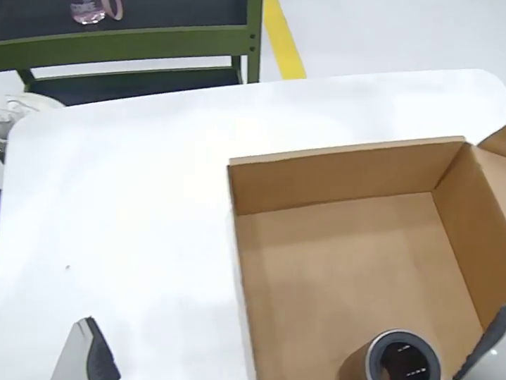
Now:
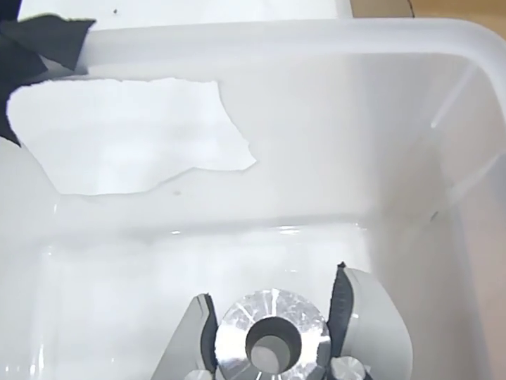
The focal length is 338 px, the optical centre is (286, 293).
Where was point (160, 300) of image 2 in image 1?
out of view
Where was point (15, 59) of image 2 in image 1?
out of view
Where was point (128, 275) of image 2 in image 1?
out of view
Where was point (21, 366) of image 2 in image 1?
out of view
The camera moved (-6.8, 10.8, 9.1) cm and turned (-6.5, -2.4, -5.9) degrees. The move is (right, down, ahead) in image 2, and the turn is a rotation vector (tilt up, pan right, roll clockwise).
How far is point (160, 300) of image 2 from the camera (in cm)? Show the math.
In image 1: out of view, so can't triangulate
Depth ≈ 16.7 cm
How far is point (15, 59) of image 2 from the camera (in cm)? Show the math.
In image 1: out of view, so can't triangulate
Depth ≈ 8.1 cm
